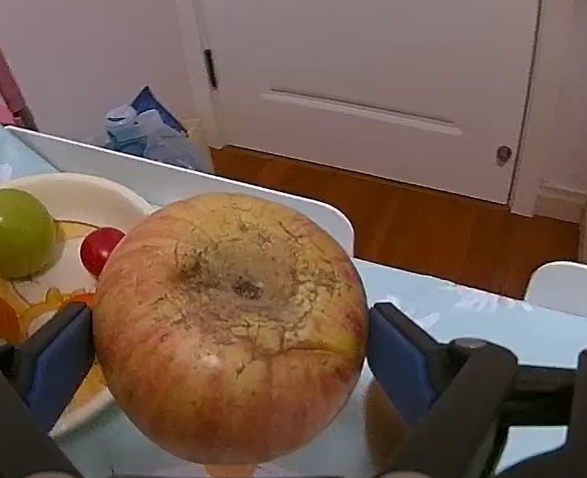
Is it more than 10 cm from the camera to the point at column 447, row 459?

Nope.

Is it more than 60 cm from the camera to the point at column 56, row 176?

Nope.

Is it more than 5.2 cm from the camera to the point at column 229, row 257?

Yep.

